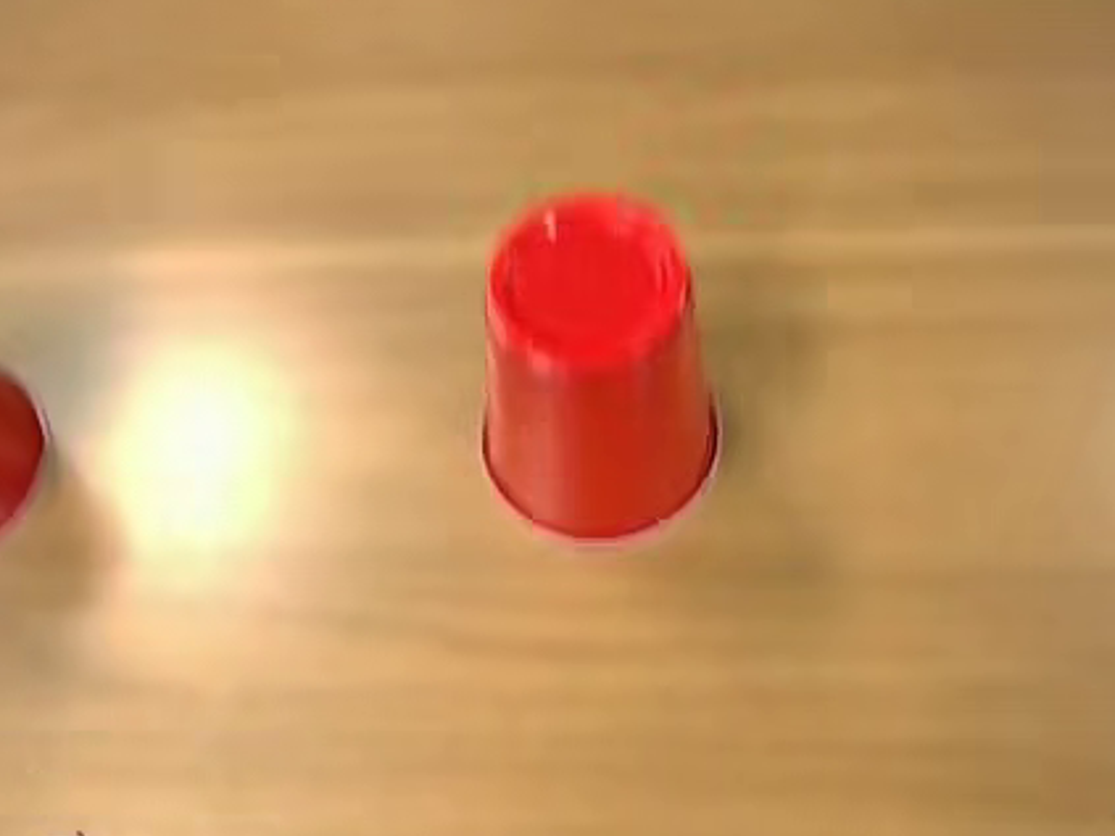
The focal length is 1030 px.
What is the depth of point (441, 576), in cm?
39.8
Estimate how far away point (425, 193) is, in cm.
45.8
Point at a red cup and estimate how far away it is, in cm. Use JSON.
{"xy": [602, 420], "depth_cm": 32.4}
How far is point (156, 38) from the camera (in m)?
0.495
